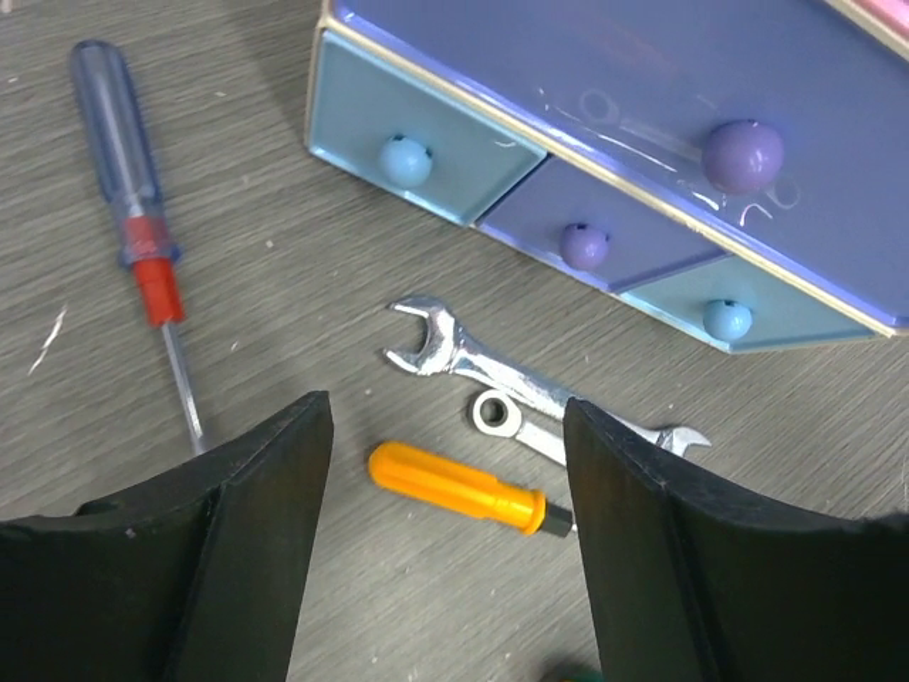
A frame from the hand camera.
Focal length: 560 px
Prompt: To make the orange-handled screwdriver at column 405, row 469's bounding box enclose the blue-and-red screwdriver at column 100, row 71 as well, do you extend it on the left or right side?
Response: Left.

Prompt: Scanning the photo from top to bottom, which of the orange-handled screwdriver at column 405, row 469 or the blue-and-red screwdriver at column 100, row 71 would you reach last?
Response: The orange-handled screwdriver.

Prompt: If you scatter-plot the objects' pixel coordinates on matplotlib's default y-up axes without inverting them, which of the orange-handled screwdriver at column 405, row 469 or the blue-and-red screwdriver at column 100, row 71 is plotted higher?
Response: The orange-handled screwdriver.

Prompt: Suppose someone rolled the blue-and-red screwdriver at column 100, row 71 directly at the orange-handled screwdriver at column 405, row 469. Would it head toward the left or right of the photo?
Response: Right.

